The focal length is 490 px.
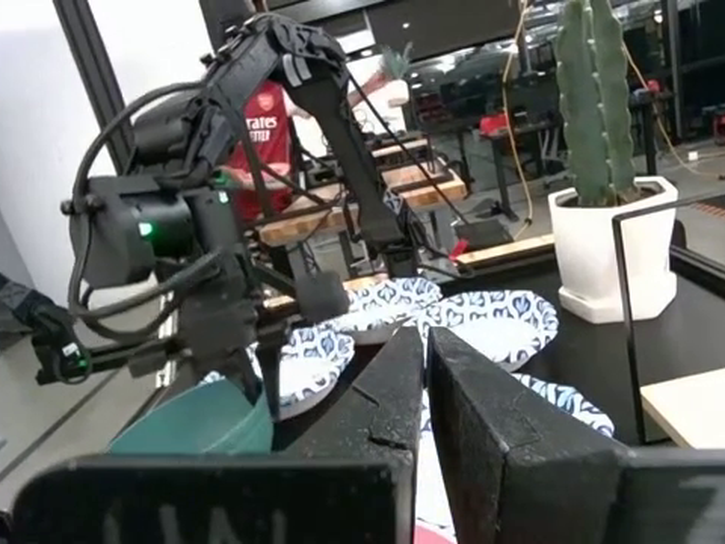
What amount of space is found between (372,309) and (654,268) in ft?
1.297

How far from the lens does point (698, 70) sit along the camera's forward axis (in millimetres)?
4321

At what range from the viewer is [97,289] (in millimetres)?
344

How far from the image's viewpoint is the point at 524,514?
0.169 feet

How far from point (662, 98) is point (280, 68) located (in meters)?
5.023

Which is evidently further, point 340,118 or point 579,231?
point 340,118

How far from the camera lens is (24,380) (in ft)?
13.553

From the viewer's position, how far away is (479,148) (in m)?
4.519

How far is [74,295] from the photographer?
343 millimetres

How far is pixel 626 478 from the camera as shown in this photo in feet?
0.113

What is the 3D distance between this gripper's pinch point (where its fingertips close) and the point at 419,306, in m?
0.611

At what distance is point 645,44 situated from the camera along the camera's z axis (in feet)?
14.204

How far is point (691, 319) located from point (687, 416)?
0.793 ft

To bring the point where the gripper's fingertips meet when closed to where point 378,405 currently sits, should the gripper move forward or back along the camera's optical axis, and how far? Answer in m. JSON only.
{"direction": "back", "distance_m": 0.038}

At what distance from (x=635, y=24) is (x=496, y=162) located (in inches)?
69.02

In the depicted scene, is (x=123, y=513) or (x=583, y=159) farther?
(x=583, y=159)

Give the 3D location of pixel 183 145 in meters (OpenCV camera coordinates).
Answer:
(-0.136, -0.096, 0.380)

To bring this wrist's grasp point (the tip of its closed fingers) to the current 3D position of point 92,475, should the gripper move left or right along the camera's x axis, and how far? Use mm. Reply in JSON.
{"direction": "left", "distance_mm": 35}

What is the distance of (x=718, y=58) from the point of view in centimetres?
425.4

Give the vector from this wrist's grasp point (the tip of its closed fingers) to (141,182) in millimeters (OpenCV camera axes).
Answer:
(-175, -84, 255)

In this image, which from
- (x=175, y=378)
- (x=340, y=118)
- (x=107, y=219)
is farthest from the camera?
(x=175, y=378)

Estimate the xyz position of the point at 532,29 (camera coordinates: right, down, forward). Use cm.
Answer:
(151.6, -215.9, 430.0)

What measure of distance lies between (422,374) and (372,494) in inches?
2.13

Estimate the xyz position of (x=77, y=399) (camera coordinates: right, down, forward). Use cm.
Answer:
(-195.6, 87.9, 346.0)

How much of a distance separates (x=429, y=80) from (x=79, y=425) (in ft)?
12.491

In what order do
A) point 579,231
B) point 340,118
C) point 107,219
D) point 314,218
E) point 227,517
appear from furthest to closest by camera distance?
point 314,218 → point 340,118 → point 579,231 → point 107,219 → point 227,517

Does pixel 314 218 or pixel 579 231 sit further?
pixel 314 218
